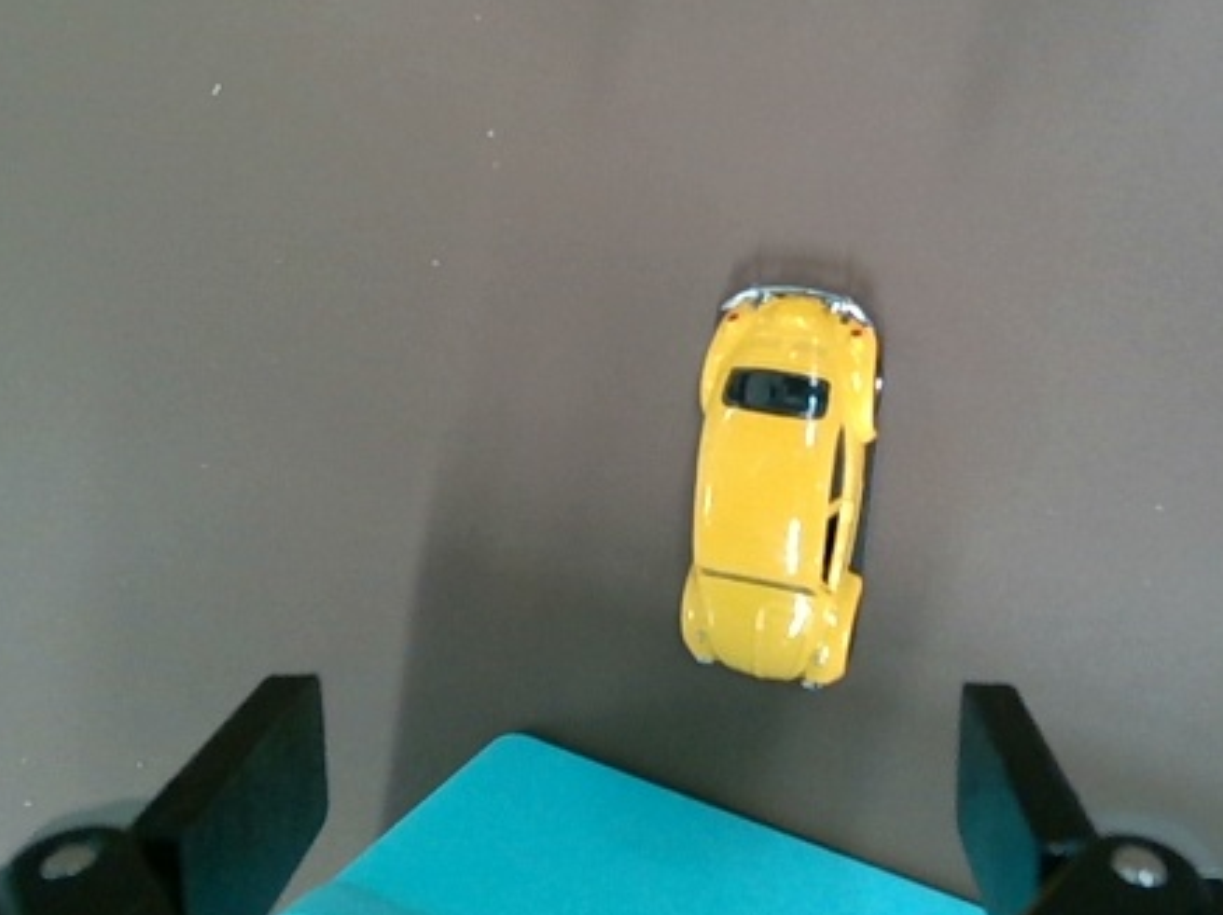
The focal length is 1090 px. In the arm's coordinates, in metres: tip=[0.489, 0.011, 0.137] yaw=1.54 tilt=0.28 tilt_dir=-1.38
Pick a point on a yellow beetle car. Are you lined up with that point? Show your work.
Yellow beetle car: at (790, 488)
Spot straight below the gripper: (794, 479)
Error right in the picture ≈ -0.001 m
Error up in the picture ≈ -0.003 m
Picture right, in the arm's axes = (cos(yaw), sin(yaw)) = (cos(1.54), sin(1.54)) = (0.031, 1.000)
Picture up, in the arm's axes = (-sin(yaw), cos(yaw)) = (-1.000, 0.031)
Move = error right · picture right + error up · picture up = -0.001 · (0.031, 1.000) + (-0.003) · (-1.000, 0.031) = (0.003, -0.001) m
Goal = tip + move = (0.489, 0.011) + (0.003, -0.001) = (0.492, 0.010) m
Length of the move = √(0.003² + (-0.001)²) = 0.003 m
Lined up (within 0.02 m)? 0.003 < 0.02, so yes
